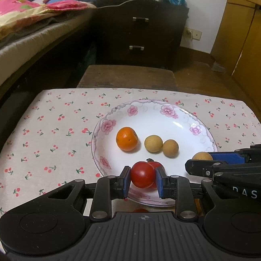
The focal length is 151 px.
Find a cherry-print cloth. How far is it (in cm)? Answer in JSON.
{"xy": [44, 140], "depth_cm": 21.6}
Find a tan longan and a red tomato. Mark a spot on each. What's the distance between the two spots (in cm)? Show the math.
Tan longan: at (201, 156), depth ~ 17.4 cm
Red tomato: at (142, 174), depth ~ 14.3 cm
Difference across the image ~ 7.3 cm
Depth difference = 17.4 - 14.3 = 3.1 cm
Total distance = sqrt(difference across the image**2 + depth difference**2) = sqrt(7.3**2 + 3.1**2) = 7.9 cm
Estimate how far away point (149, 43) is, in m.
0.828
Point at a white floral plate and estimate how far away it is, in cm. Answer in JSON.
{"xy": [155, 118], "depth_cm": 27.1}
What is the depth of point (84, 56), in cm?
69.2
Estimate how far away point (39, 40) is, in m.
0.253
